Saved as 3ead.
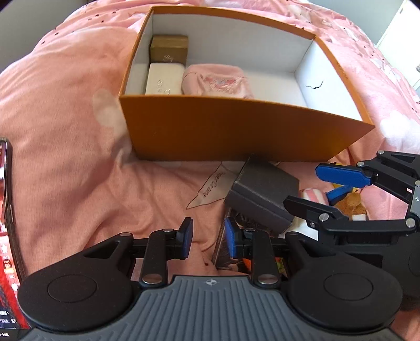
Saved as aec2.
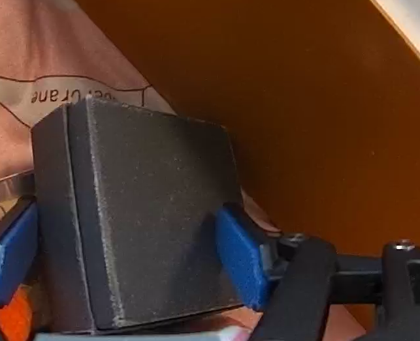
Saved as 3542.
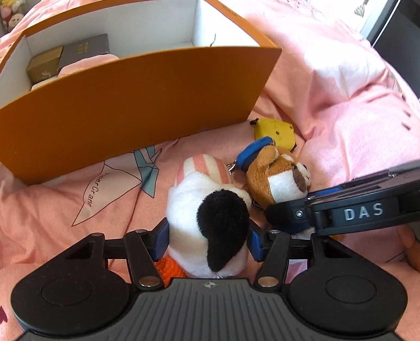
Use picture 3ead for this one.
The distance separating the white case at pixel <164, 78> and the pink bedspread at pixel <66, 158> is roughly 7.2 in.
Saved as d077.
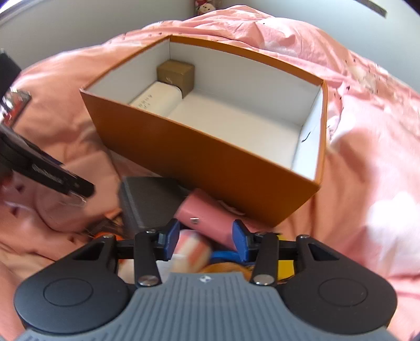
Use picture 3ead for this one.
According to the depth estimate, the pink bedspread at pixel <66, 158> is 5.0 in from the camera.
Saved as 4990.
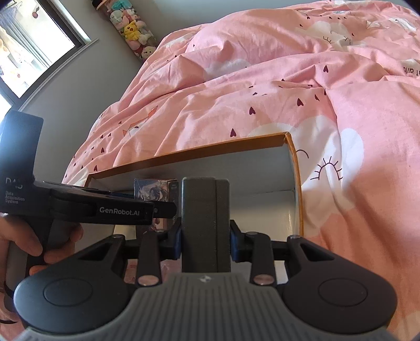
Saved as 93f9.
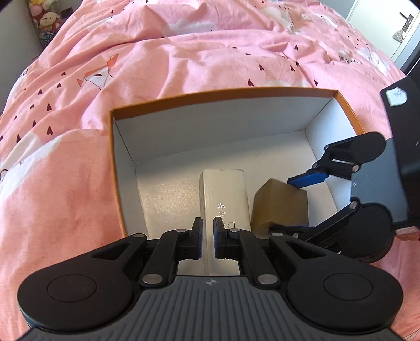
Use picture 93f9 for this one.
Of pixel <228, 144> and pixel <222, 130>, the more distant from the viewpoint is pixel <228, 144>.
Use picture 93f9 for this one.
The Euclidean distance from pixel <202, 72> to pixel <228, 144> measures 5.1 in.
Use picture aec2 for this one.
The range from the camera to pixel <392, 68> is 4.9 in.
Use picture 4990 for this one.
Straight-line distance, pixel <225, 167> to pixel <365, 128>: 6.8 in.
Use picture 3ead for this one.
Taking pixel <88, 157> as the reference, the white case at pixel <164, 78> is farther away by 4.2 in.
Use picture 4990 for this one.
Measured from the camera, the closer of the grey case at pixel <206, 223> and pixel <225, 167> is the grey case at pixel <206, 223>.
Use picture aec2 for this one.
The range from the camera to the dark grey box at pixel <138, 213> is 5.5 in.
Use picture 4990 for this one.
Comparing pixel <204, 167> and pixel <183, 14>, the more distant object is pixel <183, 14>.
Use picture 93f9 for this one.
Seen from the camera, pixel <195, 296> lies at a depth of 2.0 in.
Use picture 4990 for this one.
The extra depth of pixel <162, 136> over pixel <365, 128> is 8.4 in.
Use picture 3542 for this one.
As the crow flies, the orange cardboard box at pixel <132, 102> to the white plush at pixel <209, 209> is 4.1 in.
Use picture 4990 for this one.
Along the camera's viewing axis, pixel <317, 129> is 9.7 in out.
